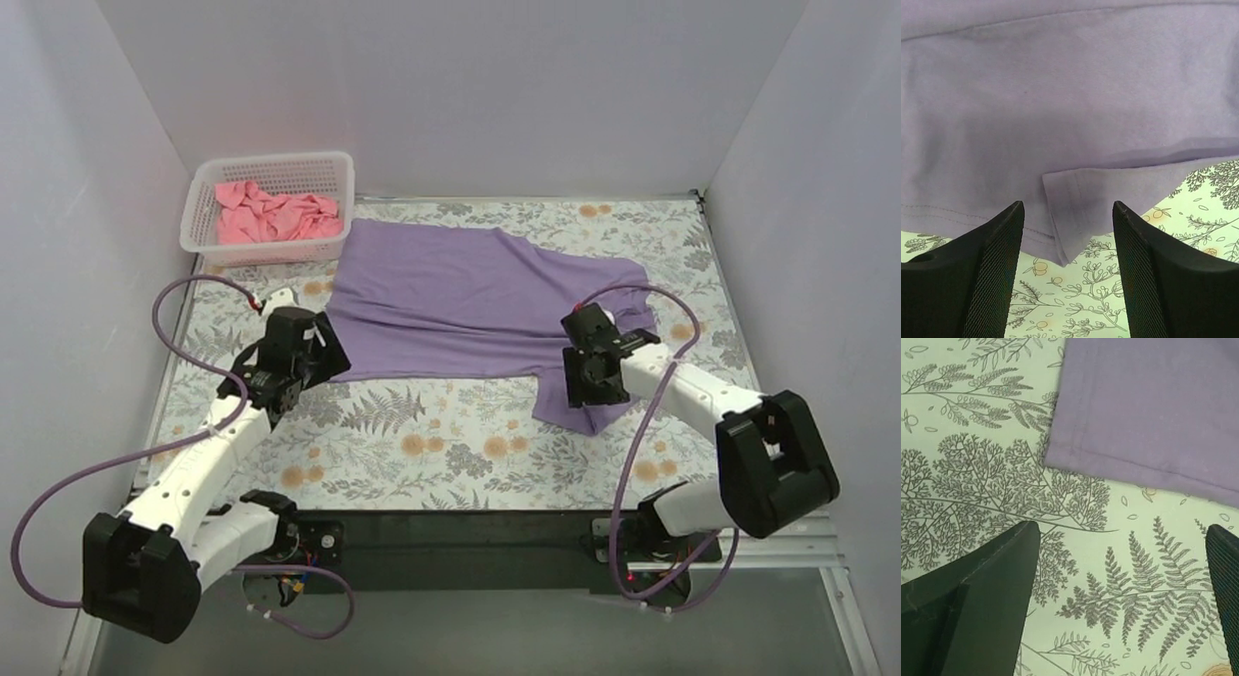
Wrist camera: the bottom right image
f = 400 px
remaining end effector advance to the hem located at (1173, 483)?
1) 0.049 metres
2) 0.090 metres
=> 2
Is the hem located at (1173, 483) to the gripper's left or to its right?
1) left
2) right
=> 2
